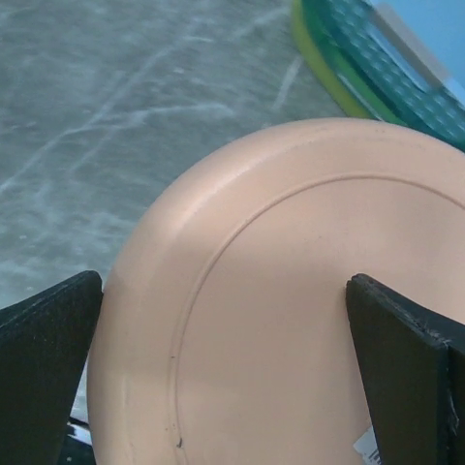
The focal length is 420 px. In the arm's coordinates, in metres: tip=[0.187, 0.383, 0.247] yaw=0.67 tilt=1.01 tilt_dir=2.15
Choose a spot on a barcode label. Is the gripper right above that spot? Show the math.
Barcode label: at (364, 446)
Spot straight below the gripper: (223, 283)
Gap right in the picture ≈ 0.048 m
Gap up in the picture ≈ -0.055 m
Picture right, in the arm's axes = (cos(yaw), sin(yaw)) = (cos(0.67), sin(0.67)) = (0.784, 0.621)
Picture up, in the arm's axes = (-sin(yaw), cos(yaw)) = (-0.621, 0.784)
Move = gap right · picture right + gap up · picture up = 0.048 · (0.784, 0.621) + (-0.055) · (-0.621, 0.784) = (0.072, -0.013) m
Target = tip + move = (0.187, 0.383) + (0.072, -0.013) = (0.259, 0.370) m
Distance to move = √(0.072² + (-0.013)²) = 0.073 m
Lined up (within 0.02 m)? 0.073 ≥ 0.02, so no
